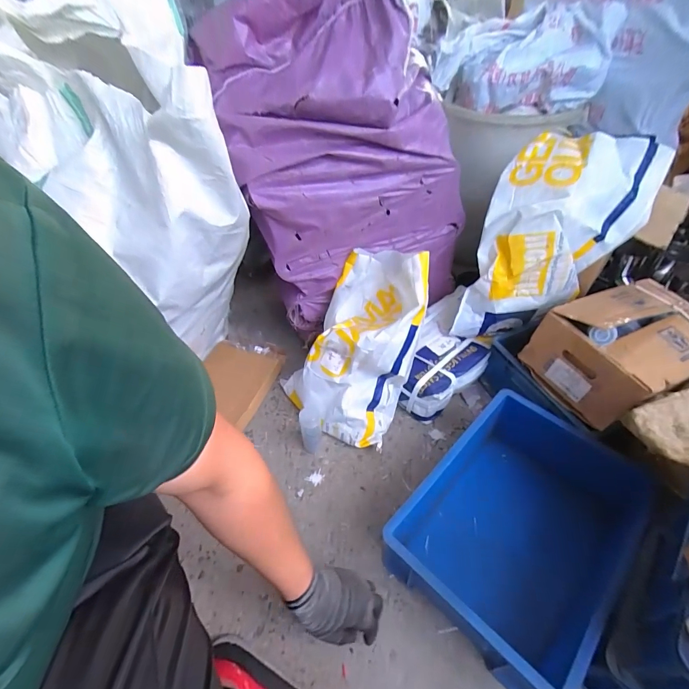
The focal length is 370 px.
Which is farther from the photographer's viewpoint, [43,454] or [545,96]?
[545,96]

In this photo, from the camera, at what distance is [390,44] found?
0.62 metres

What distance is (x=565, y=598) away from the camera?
1.847 feet

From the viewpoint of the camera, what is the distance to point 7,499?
16.0cm

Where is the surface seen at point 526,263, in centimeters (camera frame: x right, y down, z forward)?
(37.9, -16.8, 75.4)

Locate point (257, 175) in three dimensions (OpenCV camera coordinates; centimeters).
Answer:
(-15.6, -30.6, 68.8)

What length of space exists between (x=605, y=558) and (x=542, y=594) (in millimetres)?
120

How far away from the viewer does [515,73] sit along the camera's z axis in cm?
92.8

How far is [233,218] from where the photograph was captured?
62.7 cm

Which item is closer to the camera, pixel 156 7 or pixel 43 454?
pixel 43 454

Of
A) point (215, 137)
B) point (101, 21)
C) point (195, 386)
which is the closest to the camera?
point (195, 386)

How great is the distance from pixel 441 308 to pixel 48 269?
86.8 cm

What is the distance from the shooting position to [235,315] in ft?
3.75

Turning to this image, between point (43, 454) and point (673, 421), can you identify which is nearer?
point (43, 454)

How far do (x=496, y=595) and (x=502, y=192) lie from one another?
0.77m

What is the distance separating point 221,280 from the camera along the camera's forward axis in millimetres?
772

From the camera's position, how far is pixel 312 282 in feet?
2.88

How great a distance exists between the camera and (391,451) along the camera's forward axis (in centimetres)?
82.0

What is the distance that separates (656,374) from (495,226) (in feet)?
1.33

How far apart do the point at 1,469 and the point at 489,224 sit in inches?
32.64

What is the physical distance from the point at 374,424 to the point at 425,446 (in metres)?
0.13

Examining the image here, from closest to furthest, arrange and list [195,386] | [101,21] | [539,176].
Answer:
[195,386] → [101,21] → [539,176]

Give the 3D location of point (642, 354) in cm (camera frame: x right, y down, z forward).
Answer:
(53.4, 1.9, 63.8)
